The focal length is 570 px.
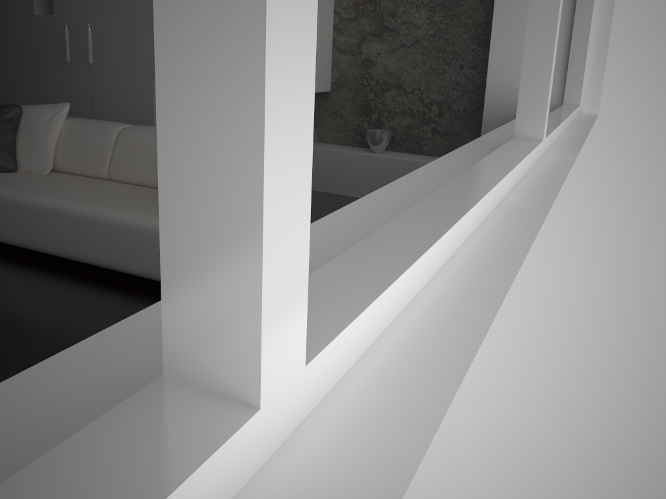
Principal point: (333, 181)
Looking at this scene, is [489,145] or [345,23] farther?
[345,23]

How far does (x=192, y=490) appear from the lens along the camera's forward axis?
16.6 inches

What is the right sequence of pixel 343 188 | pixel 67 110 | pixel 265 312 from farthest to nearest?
pixel 343 188 > pixel 67 110 > pixel 265 312

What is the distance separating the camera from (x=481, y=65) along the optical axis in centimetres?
456

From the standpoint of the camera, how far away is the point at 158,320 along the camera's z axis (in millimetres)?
775

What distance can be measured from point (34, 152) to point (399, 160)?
2.69 m

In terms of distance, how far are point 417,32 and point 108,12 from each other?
3234 mm

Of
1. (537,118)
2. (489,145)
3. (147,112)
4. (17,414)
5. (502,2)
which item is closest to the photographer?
(17,414)

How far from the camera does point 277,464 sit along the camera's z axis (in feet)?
1.70

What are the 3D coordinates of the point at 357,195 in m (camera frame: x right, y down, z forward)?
(0.21, 0.13, 4.96)

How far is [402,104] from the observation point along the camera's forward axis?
4.92m

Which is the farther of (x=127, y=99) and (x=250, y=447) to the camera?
(x=127, y=99)

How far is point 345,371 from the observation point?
666 mm

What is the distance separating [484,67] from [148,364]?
4.29 metres

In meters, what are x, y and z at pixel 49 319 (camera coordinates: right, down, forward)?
(-1.28, 0.63, 2.58)

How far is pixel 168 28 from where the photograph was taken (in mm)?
467

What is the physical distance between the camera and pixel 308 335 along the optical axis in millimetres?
629

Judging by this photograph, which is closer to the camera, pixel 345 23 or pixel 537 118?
pixel 537 118

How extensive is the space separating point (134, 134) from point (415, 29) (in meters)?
2.45

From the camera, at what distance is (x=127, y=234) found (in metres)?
2.89

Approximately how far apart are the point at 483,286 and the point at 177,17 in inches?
26.6

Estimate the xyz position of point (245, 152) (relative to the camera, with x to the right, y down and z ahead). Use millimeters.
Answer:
(-70, -23, 455)

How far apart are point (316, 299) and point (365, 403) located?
150 mm
